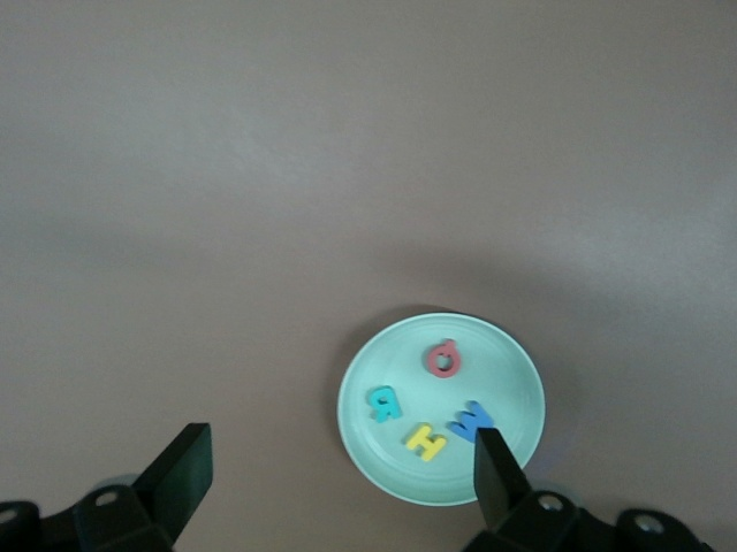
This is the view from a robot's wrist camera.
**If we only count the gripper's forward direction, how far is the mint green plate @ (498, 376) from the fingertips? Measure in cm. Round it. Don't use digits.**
twenty-eight centimetres

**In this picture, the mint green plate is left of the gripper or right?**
right

